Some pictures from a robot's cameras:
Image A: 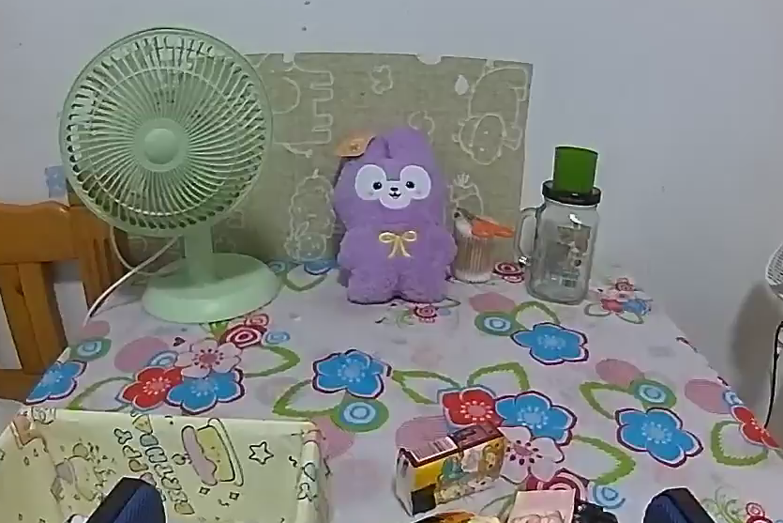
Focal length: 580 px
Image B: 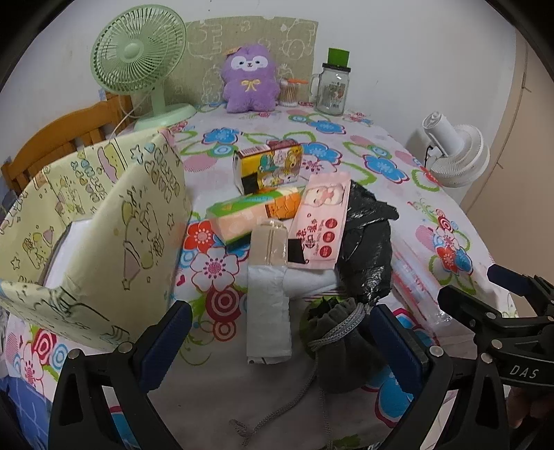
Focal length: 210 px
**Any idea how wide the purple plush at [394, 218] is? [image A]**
Something like 14.3 centimetres.

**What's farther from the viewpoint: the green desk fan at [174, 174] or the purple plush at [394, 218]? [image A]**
The purple plush lies farther out.

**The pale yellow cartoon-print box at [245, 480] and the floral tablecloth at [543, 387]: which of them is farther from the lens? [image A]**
My answer is the floral tablecloth.

